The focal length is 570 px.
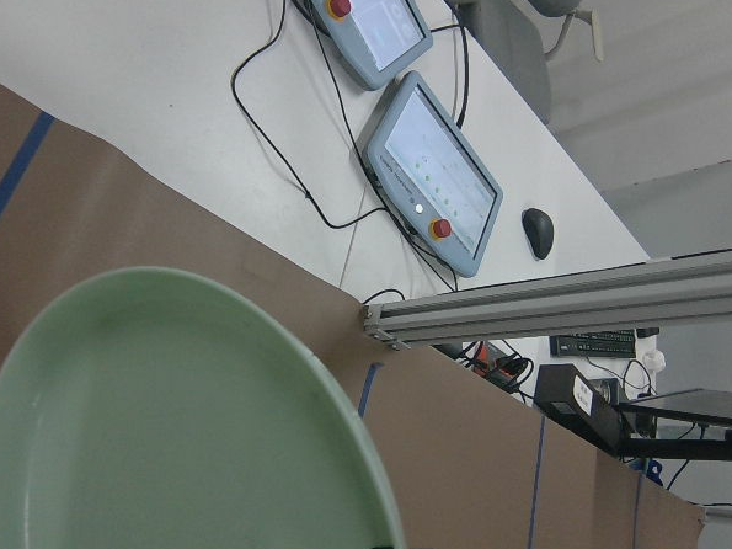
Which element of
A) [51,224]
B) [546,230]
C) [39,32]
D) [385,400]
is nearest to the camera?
[51,224]

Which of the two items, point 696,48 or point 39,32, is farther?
point 696,48

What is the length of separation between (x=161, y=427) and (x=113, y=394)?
25 millimetres

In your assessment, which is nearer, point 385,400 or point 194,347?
point 194,347

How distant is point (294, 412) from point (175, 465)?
52 millimetres

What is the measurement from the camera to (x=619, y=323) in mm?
494

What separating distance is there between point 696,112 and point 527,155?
4.645 feet

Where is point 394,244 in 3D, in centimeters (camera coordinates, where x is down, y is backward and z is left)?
(-4.6, -87.8, -4.3)

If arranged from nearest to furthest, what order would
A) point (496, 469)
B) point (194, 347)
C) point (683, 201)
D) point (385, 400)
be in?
1. point (194, 347)
2. point (385, 400)
3. point (496, 469)
4. point (683, 201)

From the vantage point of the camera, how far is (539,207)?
1245 millimetres

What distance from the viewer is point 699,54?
2.254 metres

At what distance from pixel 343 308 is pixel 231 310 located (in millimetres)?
419

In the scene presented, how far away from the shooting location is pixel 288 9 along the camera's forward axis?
0.790 metres

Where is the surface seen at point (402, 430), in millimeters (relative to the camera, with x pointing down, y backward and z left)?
(184, -676, -44)

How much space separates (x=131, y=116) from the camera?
60.2 centimetres

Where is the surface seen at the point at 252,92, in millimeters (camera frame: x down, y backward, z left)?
(-230, -723, 143)

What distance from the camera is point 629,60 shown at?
2438 millimetres

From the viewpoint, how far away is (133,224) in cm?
47.5

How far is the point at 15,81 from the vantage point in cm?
52.4

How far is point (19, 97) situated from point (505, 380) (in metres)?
0.791

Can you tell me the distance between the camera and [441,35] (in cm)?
106.2

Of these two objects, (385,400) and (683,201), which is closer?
(385,400)

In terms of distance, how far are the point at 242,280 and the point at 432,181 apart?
46.7 centimetres
